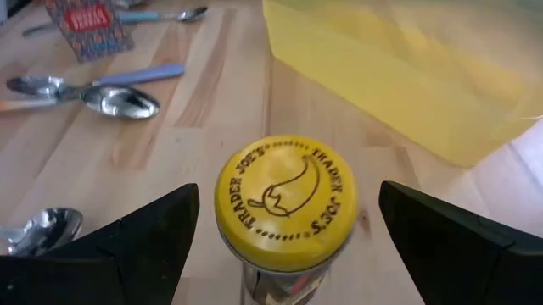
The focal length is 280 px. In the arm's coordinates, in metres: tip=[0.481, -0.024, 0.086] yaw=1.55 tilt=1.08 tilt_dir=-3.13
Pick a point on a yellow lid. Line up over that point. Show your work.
Yellow lid: at (287, 195)
Going straight down, the gripper lands at: (297, 197)
Offset right in the picture: about -0.004 m
Offset up in the picture: about -0.010 m
Picture right, in the arm's axes = (cos(yaw), sin(yaw)) = (cos(1.55), sin(1.55)) = (0.021, 1.000)
Picture up, in the arm's axes = (-sin(yaw), cos(yaw)) = (-1.000, 0.021)
Move = offset right * picture right + offset up * picture up = -0.004 * (0.021, 1.000) + (-0.010) * (-1.000, 0.021) = (0.010, -0.004) m
Goal = tip + move = (0.481, -0.024) + (0.010, -0.004) = (0.491, -0.028) m
Distance to move = sqrt(0.010^2 + (-0.004)^2) = 0.011 m
Lined up to begin with (within 0.02 m)? 0.011 < 0.02, so yes
